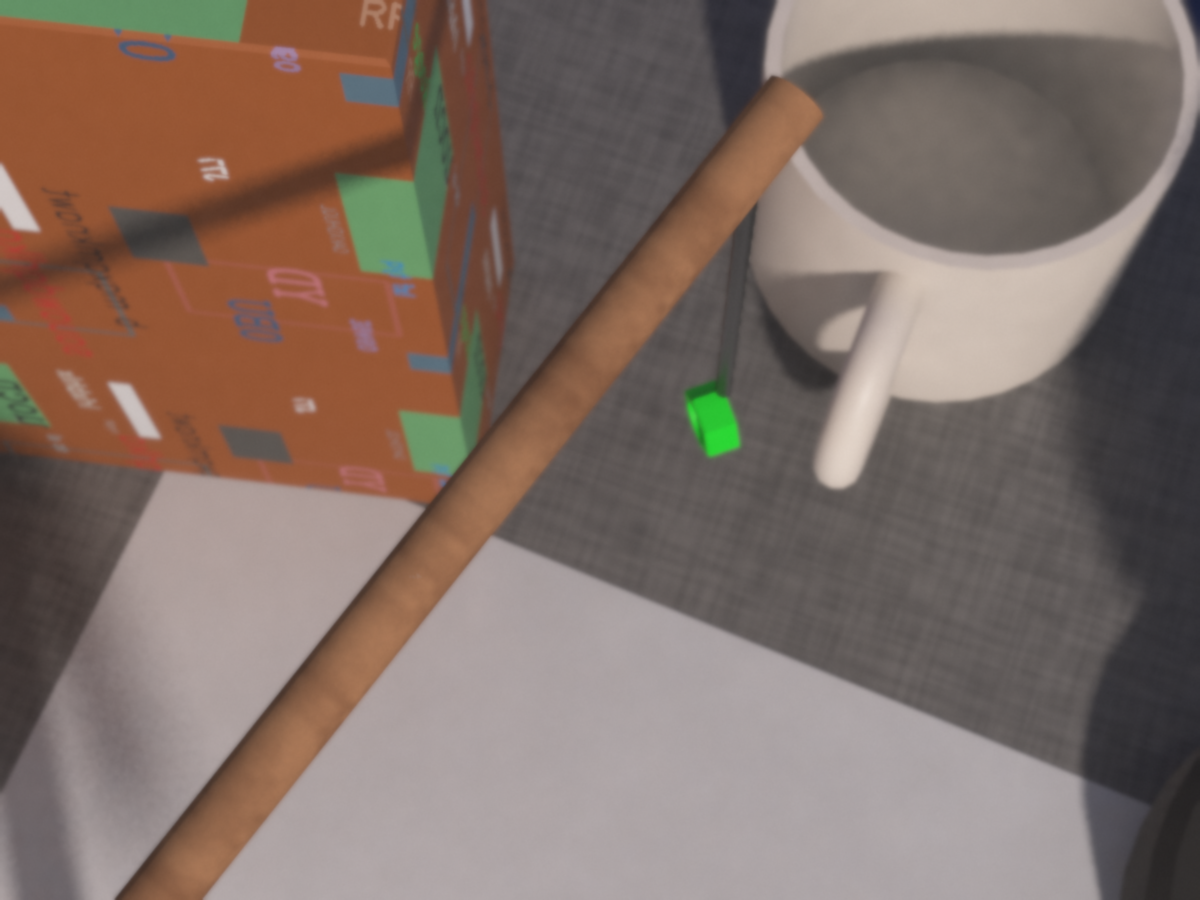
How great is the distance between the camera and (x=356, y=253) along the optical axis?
1.252 ft

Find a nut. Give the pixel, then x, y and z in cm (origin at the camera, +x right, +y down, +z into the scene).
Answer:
(711, 419), at (1.7, -0.5, 35.7)

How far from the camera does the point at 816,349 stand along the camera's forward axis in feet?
1.704

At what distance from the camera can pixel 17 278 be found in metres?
0.413

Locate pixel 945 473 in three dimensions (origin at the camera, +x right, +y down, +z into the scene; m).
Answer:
(0.076, 0.005, 0.516)

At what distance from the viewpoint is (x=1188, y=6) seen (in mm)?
904

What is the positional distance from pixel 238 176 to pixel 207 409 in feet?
0.392

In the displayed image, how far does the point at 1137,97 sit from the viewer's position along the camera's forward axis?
0.496 meters

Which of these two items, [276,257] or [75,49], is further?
[276,257]

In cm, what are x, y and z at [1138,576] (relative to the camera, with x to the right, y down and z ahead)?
(11.6, 2.7, 50.9)

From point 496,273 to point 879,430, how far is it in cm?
9.3

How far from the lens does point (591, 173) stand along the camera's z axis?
53.9cm

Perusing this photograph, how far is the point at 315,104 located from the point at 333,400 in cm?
13.1

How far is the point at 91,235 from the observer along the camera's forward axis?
38.9cm

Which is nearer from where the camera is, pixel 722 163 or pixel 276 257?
pixel 722 163

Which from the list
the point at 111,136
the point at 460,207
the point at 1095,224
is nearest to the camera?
the point at 111,136

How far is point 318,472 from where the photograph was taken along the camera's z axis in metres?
0.503

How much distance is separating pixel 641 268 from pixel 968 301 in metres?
0.204
